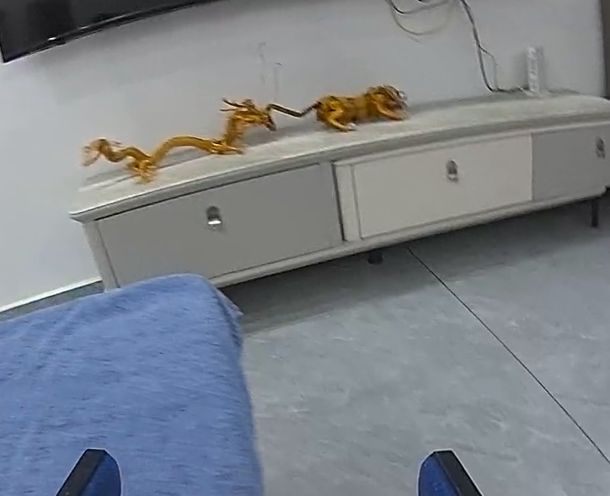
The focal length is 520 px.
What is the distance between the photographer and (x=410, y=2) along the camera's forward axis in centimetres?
144.0

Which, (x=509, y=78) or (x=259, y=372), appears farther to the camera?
(x=509, y=78)

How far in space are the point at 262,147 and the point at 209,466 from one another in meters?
1.084

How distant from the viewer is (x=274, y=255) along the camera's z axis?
131.9cm

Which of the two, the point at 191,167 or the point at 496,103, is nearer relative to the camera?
the point at 191,167

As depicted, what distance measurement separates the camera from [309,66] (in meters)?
1.449

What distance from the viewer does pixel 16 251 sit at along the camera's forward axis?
142.5 centimetres

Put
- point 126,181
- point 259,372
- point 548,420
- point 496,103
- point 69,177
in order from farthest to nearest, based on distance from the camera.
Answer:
point 496,103
point 69,177
point 126,181
point 259,372
point 548,420

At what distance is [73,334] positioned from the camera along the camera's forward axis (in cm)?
49.3

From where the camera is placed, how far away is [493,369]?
104.2 centimetres

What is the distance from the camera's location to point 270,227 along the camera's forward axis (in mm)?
1286

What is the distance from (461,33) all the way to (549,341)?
0.991 meters

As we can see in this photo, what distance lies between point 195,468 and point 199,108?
125.0cm

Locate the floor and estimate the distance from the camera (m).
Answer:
[574,380], 0.968 m

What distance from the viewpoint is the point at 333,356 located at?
1159mm

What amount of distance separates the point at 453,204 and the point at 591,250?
488 millimetres

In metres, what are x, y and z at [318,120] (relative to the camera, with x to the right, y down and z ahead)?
(0.040, -0.364, 1.450)

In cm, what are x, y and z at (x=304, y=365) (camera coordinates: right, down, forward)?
(0.0, 26.4, 114.4)
